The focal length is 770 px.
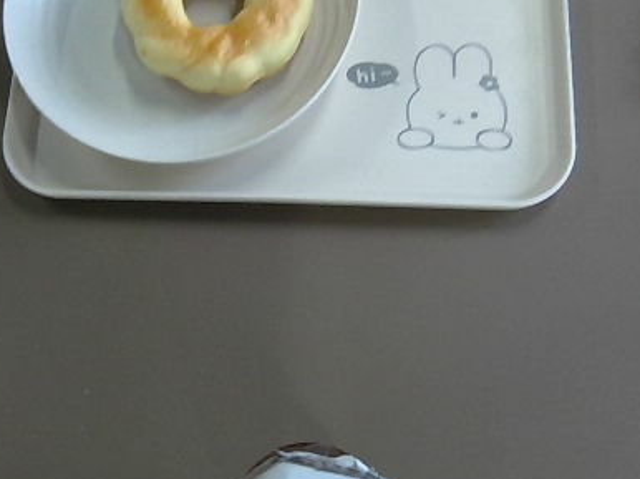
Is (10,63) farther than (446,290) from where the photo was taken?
Yes

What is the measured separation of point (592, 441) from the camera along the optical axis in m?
0.382

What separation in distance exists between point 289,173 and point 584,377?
181 mm

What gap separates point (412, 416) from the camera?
38.4 cm

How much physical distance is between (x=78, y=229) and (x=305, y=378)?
0.147 meters

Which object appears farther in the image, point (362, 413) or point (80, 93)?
point (80, 93)

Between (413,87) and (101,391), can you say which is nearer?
(101,391)

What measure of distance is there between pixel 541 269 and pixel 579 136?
7.7 centimetres

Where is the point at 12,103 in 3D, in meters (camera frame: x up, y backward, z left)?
(0.077, -0.418, 0.173)

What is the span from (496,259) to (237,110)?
0.159m

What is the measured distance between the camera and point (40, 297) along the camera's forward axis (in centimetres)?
39.8

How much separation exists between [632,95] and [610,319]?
0.125 meters

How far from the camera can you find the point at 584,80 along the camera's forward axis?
1.427 ft

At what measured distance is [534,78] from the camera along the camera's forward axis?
1.420ft

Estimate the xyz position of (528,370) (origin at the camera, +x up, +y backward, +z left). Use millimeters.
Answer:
(-65, -391, -102)

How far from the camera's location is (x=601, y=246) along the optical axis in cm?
40.9

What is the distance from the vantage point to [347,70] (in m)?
0.434

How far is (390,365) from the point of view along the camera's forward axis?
1.282ft

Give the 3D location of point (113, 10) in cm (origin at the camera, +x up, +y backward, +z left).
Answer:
(13.4, -44.1, 12.1)

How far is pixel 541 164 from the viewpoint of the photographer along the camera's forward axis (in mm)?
418

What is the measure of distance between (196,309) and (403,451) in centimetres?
12.6
